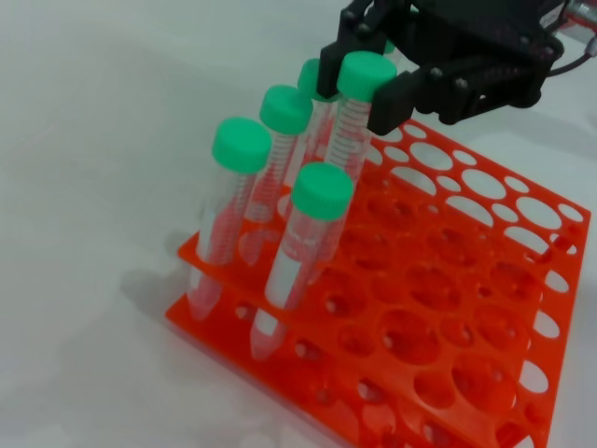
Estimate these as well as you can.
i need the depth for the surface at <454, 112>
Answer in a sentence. That's 21.5 cm.
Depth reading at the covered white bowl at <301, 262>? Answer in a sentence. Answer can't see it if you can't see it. can't see it
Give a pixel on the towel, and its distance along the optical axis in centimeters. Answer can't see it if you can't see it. can't see it
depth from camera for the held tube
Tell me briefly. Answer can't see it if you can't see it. Roughly 22.9 cm from the viewpoint.
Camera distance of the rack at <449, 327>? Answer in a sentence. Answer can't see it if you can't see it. It's roughly 25.5 cm from the lens.
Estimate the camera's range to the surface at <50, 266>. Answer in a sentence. It's roughly 28.2 cm from the lens.
